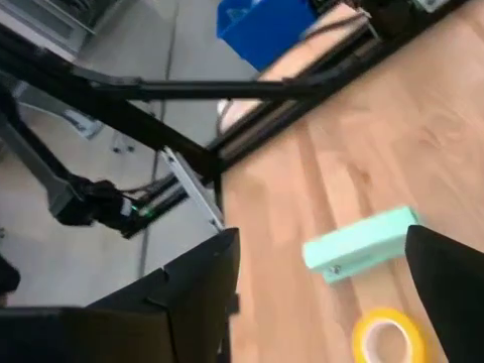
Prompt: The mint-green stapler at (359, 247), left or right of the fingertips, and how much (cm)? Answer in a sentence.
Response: The lateral move that lines the hand up with the mint-green stapler at (359, 247) is 5.2 centimeters right.

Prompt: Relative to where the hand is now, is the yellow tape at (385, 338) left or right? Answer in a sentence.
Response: In this image, the yellow tape at (385, 338) sits on the gripper's right.

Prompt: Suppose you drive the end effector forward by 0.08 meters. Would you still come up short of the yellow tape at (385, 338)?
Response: Yes.

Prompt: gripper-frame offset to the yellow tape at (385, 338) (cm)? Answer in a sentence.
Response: The fingertips will meet the yellow tape at (385, 338) after a gripper-frame move of 7.3 centimeters right, 17.4 centimeters down and 12.7 centimeters forward.

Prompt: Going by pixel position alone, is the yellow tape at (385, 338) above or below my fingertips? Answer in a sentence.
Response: The yellow tape at (385, 338) appears below the fingertips in the picture.

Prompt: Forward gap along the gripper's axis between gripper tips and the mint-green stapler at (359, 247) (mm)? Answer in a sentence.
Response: Along where the gripper points, the separation between its tips and the mint-green stapler at (359, 247) is 168 millimeters.

